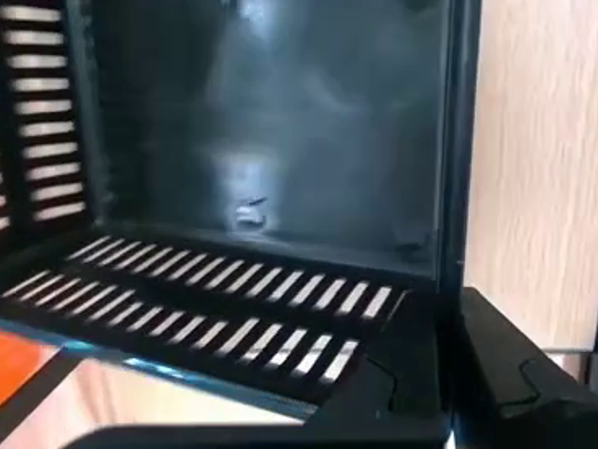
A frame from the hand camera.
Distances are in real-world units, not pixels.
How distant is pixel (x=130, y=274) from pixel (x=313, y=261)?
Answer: Roughly 0.058m in a straight line.
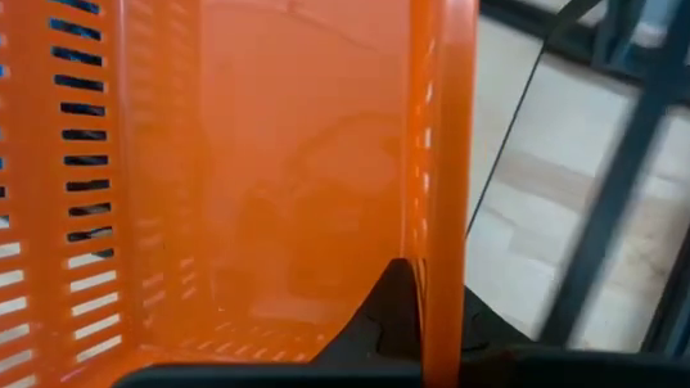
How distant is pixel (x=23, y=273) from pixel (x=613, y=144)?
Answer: Roughly 0.335m in a straight line.
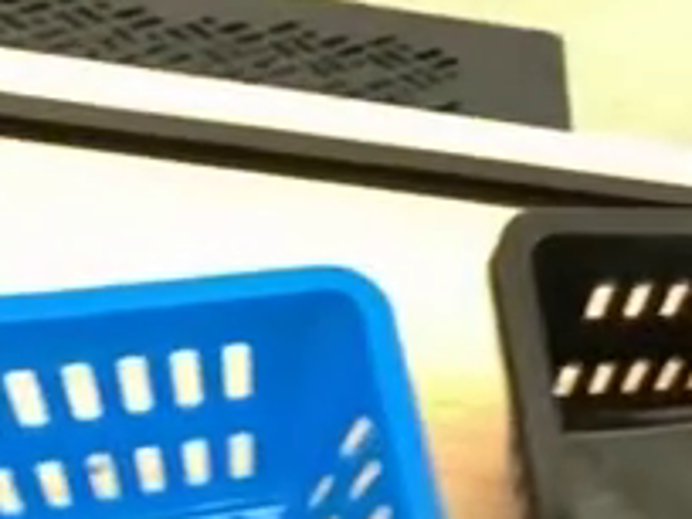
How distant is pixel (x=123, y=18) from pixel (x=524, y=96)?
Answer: Roughly 0.219m in a straight line.
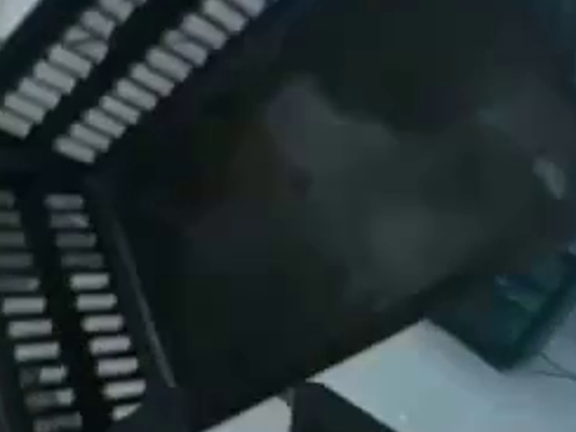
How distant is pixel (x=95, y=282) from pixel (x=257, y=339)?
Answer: Roughly 0.047m in a straight line.
